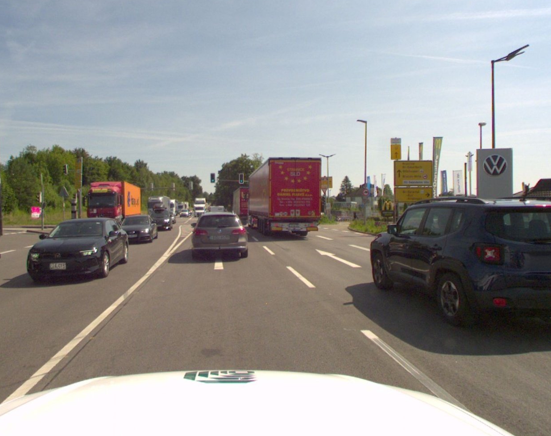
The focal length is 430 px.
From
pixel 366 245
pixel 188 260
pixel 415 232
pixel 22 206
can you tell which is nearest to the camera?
pixel 415 232

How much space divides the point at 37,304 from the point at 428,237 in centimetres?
643

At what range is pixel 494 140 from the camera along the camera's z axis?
21.2 m

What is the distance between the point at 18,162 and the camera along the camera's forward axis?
55890mm

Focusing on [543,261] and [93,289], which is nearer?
[543,261]

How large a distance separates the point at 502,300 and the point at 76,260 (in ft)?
27.0

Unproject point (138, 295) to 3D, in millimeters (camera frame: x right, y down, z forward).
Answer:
(-2494, 1392, 7593)

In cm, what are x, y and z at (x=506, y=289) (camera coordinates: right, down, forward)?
(246, 77, 518)

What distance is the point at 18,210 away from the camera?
54571 mm

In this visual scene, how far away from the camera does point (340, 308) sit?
22.7 feet

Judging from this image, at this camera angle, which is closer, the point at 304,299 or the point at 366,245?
the point at 304,299

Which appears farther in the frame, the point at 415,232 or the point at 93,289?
the point at 93,289

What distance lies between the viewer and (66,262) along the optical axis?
9.56m

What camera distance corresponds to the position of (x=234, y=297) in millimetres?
7550

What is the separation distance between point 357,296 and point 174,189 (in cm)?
6356

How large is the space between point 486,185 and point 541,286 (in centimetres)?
1593

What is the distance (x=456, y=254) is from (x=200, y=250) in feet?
26.1

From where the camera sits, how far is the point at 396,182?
86.9 feet

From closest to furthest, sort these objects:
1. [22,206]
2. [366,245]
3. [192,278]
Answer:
[192,278] < [366,245] < [22,206]

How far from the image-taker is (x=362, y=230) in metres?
28.7

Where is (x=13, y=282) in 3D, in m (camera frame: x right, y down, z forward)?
(-6.29, 1.53, 9.60)

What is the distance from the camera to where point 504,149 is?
19.7m

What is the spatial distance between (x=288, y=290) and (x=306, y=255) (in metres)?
5.91
